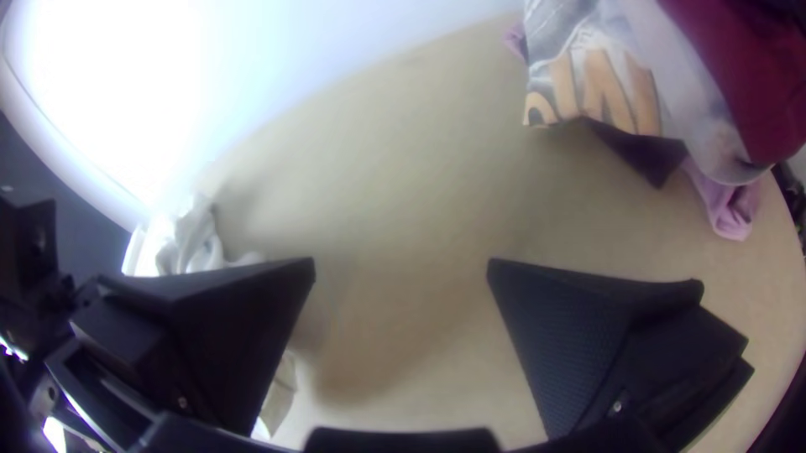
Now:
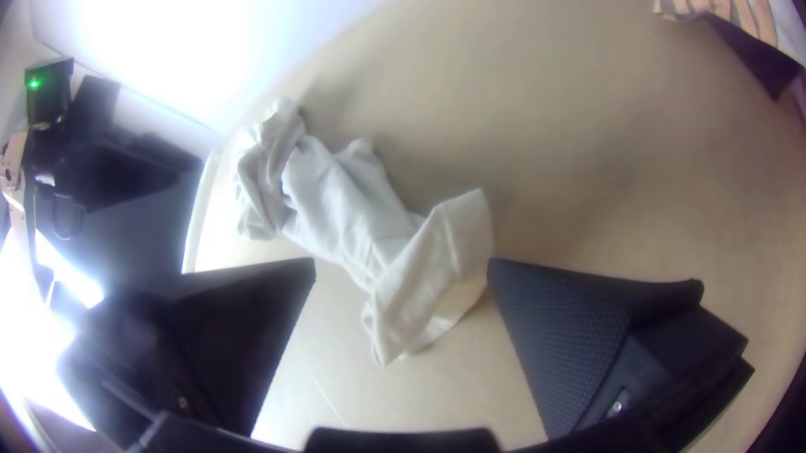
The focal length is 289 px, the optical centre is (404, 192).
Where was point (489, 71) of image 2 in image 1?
[361, 192]
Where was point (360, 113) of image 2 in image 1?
[258, 221]
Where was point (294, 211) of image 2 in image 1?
hidden
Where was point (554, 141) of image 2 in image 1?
[406, 262]
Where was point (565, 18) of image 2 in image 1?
[436, 135]
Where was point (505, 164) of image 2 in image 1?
[364, 282]
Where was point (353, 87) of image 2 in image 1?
[255, 193]
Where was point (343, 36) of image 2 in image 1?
[255, 136]
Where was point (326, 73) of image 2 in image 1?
[236, 173]
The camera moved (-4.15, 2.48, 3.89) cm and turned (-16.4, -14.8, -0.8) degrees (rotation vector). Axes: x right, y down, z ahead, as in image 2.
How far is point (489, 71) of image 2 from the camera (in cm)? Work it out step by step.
Match in image 1: (361, 192)
Lens distortion: too large to triangulate
Depth ~ 21.8 cm
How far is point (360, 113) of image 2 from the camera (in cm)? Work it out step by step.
Match in image 1: (258, 221)
Lens distortion: too large to triangulate
Depth ~ 31.5 cm
